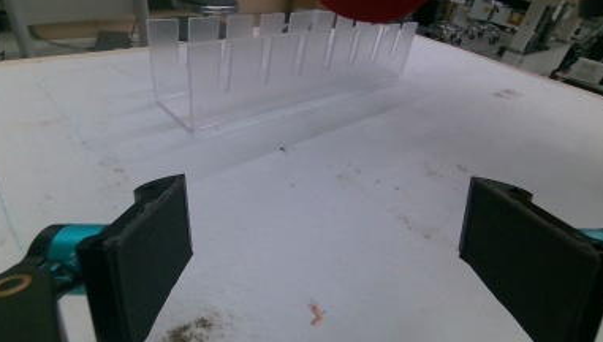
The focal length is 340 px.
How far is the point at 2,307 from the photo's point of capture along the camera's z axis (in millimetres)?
53

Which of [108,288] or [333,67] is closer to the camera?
[108,288]

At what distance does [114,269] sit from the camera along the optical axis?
0.204 ft

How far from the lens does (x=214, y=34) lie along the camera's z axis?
0.301m

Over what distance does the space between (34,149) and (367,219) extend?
224mm

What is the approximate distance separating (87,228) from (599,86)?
3562 millimetres

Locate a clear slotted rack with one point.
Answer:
(273, 62)

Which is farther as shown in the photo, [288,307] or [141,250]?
[288,307]

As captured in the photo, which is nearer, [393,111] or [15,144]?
[15,144]

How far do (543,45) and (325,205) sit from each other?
245.2cm

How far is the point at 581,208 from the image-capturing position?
0.262 metres

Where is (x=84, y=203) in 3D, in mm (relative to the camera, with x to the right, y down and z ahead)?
(-123, 18, 190)

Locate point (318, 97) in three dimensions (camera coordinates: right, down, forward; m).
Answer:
(0.017, -0.075, 0.352)

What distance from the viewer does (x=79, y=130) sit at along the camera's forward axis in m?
0.247

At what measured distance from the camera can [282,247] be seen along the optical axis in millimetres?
186

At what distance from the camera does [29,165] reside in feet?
0.682

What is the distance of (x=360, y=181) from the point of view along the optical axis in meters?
0.246

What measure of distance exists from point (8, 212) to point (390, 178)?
0.235m
